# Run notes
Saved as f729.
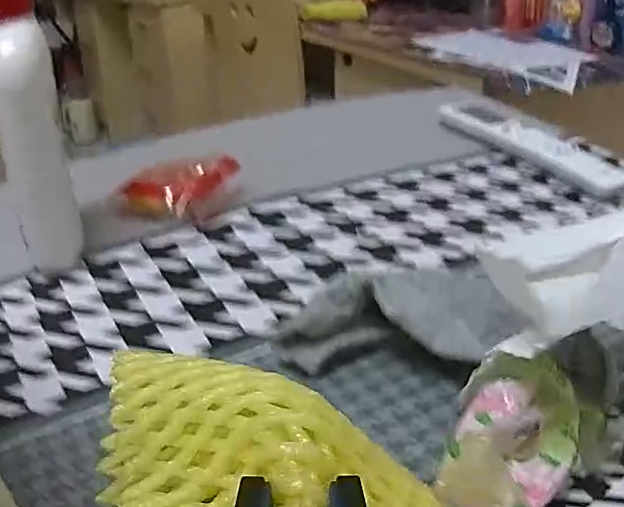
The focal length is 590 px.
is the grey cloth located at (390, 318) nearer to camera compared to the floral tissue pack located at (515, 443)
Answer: no
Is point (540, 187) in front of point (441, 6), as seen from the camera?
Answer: yes
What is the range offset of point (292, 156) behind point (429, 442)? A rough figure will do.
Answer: 239 mm
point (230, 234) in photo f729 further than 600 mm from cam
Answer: no
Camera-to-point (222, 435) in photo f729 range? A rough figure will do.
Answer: 130 mm
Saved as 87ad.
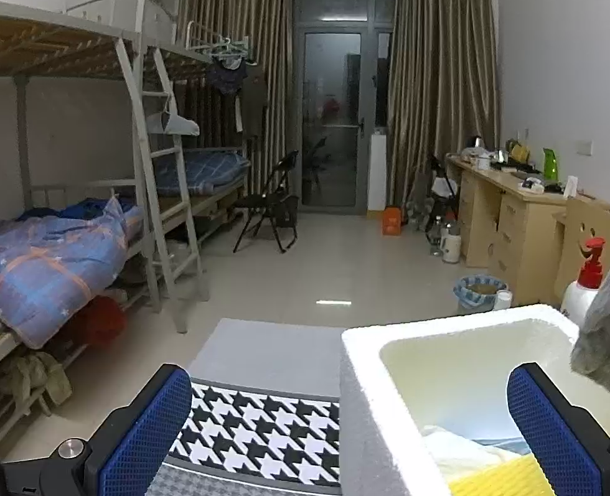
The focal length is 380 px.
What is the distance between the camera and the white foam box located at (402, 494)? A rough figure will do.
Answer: 130 mm
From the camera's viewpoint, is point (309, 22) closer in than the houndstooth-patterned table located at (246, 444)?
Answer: no
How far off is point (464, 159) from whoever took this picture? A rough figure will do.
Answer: 2913 mm
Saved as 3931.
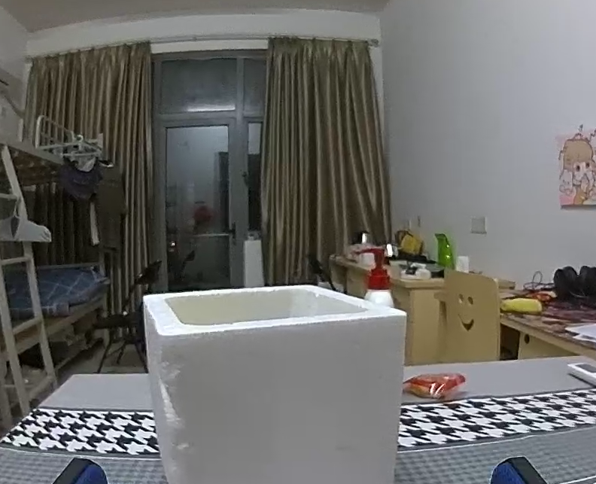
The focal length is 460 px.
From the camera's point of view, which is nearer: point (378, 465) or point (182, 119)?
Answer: point (378, 465)
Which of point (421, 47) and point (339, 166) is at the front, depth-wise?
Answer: point (421, 47)
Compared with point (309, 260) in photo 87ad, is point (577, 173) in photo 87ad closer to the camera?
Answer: yes
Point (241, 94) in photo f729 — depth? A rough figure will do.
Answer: 1283 mm
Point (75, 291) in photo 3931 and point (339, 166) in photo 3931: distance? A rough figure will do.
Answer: 2444 mm
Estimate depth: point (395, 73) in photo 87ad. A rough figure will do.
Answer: 3386 mm
